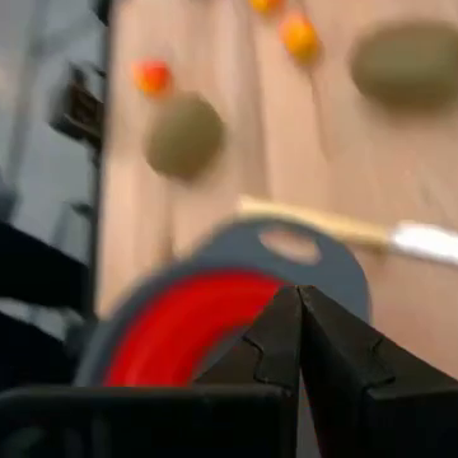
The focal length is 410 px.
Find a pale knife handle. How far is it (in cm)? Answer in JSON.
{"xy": [353, 230], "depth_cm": 26.9}
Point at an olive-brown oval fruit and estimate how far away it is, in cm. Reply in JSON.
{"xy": [407, 65], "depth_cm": 24.2}
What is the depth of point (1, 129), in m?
2.29
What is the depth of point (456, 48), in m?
0.24
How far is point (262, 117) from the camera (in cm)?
33.8
